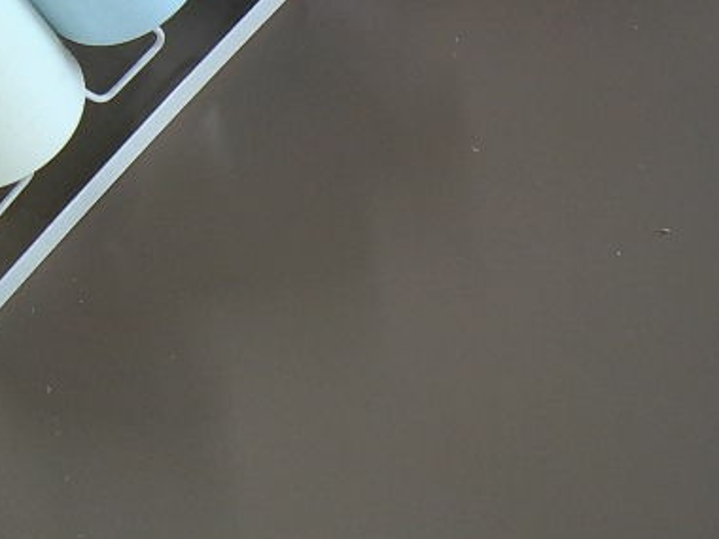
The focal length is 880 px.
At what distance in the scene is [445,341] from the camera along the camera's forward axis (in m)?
0.379

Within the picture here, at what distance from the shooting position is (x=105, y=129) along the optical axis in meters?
0.425

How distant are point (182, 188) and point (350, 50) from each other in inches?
3.93

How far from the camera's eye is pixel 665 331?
0.361 m

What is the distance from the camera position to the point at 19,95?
31.3 centimetres

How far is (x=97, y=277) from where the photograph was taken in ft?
1.364

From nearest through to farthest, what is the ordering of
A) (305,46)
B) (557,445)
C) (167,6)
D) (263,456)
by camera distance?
1. (167,6)
2. (557,445)
3. (263,456)
4. (305,46)

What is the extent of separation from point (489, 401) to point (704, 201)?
12.5 cm

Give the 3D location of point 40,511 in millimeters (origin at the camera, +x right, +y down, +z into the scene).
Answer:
(-143, 109, 402)

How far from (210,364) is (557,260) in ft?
0.525

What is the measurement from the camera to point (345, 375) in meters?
0.385

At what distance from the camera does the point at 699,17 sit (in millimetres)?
381

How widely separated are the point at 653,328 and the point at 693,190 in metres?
0.062

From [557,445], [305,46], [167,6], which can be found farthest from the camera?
[305,46]

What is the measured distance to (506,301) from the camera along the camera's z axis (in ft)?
1.236

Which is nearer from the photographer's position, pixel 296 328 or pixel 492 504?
pixel 492 504

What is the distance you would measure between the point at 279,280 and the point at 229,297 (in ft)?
0.078

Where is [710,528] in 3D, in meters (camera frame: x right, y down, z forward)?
(0.143, 0.106, 0.345)

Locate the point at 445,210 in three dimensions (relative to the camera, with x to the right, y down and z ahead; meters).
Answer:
(0.038, -0.026, 0.389)

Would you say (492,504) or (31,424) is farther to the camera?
(31,424)

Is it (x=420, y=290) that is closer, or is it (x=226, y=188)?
(x=420, y=290)

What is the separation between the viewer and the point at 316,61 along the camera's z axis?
0.412 meters

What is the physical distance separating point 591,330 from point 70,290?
23.7cm
